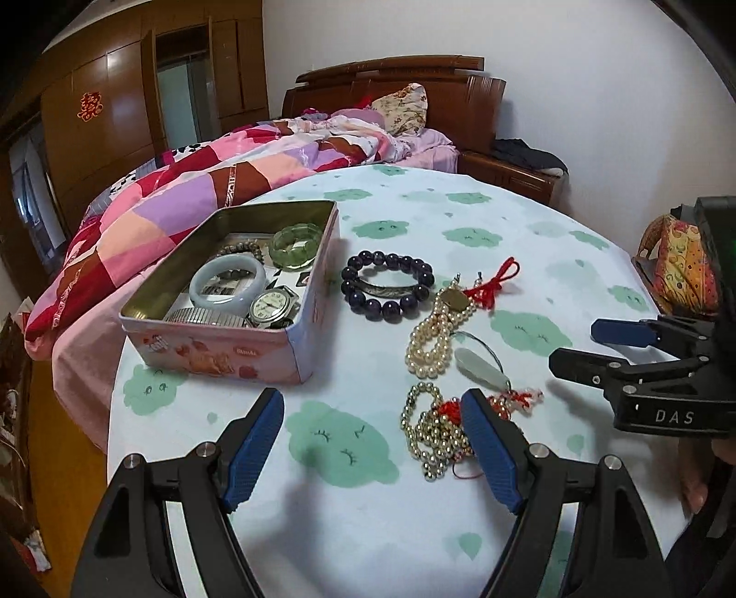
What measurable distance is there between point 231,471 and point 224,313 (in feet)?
0.55

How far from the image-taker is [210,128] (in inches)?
91.13

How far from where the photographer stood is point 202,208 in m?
0.65

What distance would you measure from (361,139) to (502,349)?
3.863 ft

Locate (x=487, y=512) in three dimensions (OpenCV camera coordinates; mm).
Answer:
(57, 96, 105)

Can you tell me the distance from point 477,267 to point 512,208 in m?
0.18

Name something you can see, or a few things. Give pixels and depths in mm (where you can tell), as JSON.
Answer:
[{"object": "worktop", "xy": [368, 529], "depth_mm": 104}, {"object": "floral pillow", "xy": [405, 108], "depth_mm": 1283}, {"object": "headboard", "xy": [391, 83], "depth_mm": 1380}, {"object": "patchwork quilt", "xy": [175, 207], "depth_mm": 608}, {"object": "wooden wardrobe", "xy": [115, 106]}, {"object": "gold bead strand", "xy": [428, 437]}]

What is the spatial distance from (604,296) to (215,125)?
3466 millimetres

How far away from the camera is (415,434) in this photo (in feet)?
0.48

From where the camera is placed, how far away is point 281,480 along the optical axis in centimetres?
12.2

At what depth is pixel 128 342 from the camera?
0.19 metres

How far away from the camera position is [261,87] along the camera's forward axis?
2.33 meters

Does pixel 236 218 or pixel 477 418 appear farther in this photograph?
pixel 236 218

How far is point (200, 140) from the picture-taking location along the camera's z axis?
105.32 inches

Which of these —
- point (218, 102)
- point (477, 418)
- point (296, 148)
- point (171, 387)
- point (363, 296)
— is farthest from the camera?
point (218, 102)

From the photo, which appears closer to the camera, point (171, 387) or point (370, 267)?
point (171, 387)

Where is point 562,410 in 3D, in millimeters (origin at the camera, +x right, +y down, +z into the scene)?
(123, 60, 144)

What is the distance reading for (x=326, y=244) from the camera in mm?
222
